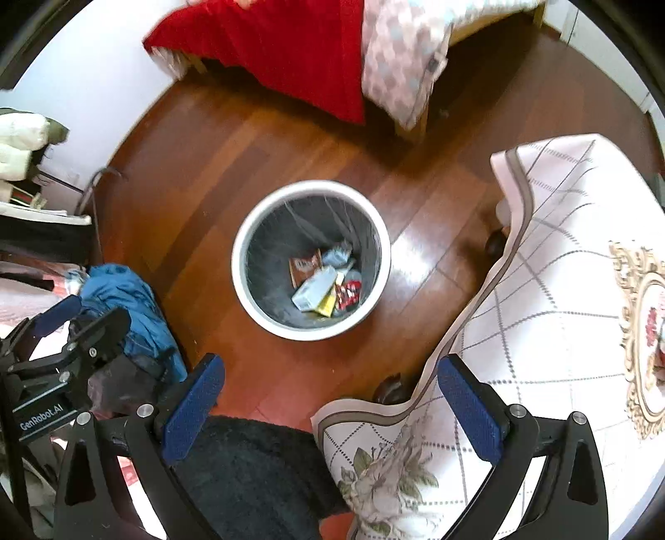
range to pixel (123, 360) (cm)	45
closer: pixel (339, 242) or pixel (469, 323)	pixel (469, 323)
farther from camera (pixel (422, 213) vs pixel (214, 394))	pixel (422, 213)
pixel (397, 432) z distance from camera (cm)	27
